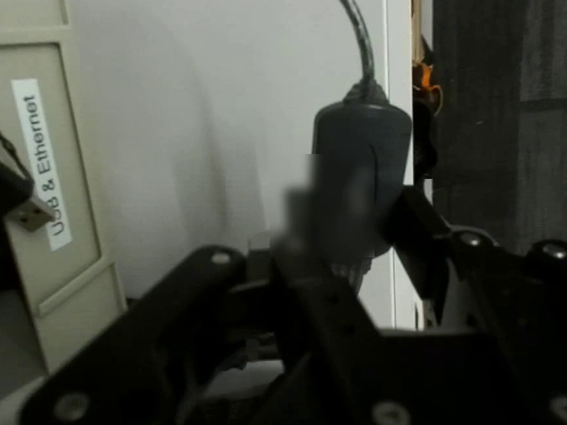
**The spot at pixel (x=378, y=31) or the spot at pixel (x=438, y=33): which one is nearer the camera?**
The spot at pixel (x=378, y=31) is closest.

**How far does the camera sit from the spot at pixel (x=463, y=208)? Roughly is fine.**
It's 1.8 m away.

**need distance the spot at pixel (x=510, y=214) to the spot at pixel (x=531, y=118)
Roughly is fine.**
They're about 0.4 m apart.

**How far does the spot at pixel (x=531, y=118) lie from the point of view of this shot? Roughly is fine.**
The spot at pixel (x=531, y=118) sits about 1.6 m away.

**Guess how far the spot at pixel (x=510, y=214) is from the lens. Roughly is fine.**
1.8 m, roughly.

**What distance is the spot at pixel (x=447, y=170) from the camera at? Roughly is fine.**
Looks like 1.8 m.

**Give the depth of the spot at pixel (x=544, y=67) relative to the camera. Roughly is fine.**
Close to 1.5 m.

